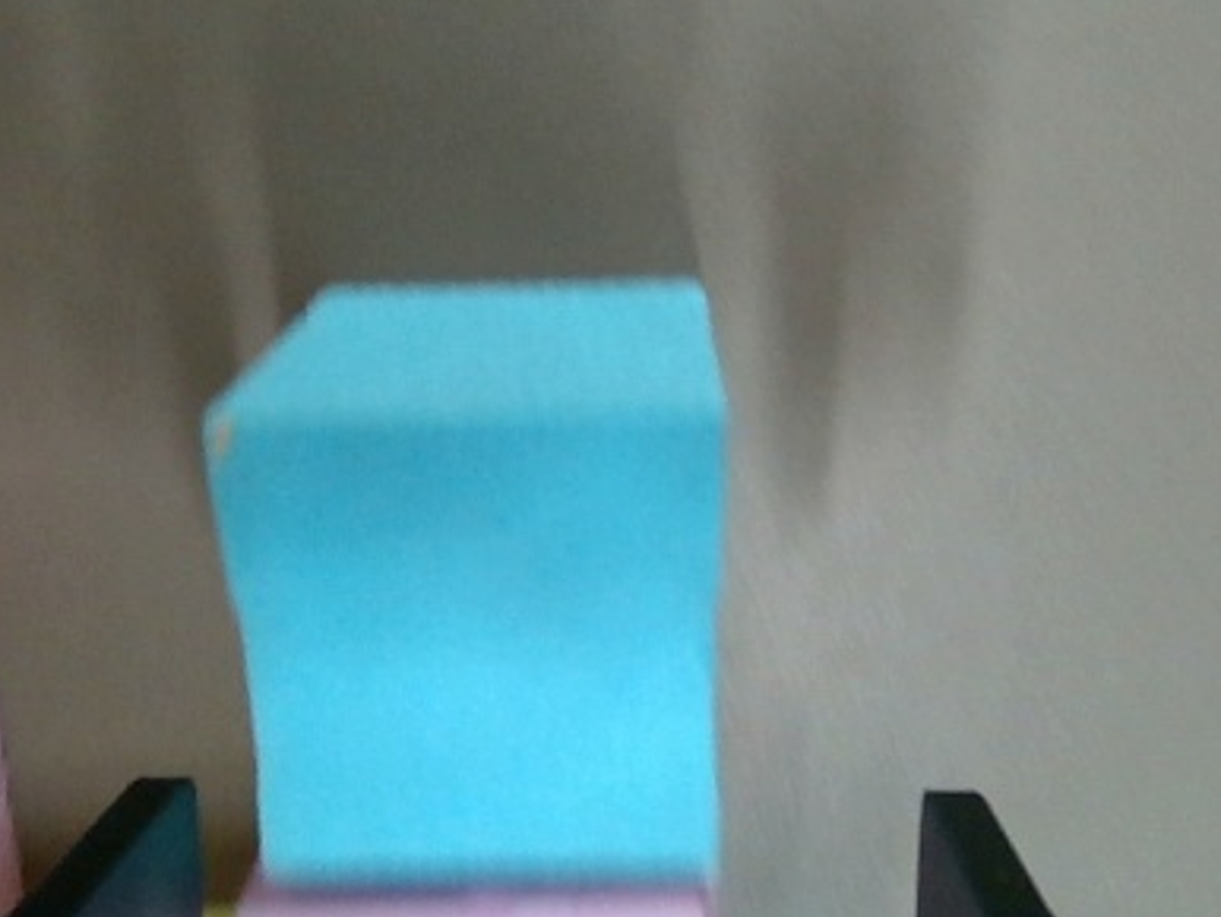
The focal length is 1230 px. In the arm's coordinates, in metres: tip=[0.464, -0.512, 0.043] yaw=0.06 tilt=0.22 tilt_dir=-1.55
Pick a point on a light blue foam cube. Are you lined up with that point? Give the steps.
Light blue foam cube: pixel (479, 583)
Going straight down, the gripper lands at: (562, 853)
Offset right in the image ≈ -0.007 m
Offset up in the image ≈ 0.047 m
Image right, in the arm's axes = (cos(yaw), sin(yaw)) = (cos(0.06), sin(0.06)) = (0.998, 0.060)
Image up, in the arm's axes = (-sin(yaw), cos(yaw)) = (-0.060, 0.998)
Move = offset right * image right + offset up * image up = -0.007 * (0.998, 0.060) + 0.047 * (-0.060, 0.998) = (-0.010, 0.046) m
Target = tip + move = (0.464, -0.512) + (-0.010, 0.046) = (0.454, -0.466) m
Length of the move = sqrt((-0.010)^2 + 0.046^2) = 0.047 m
Lined up (within 0.02 m)? 0.047 >= 0.02, so no
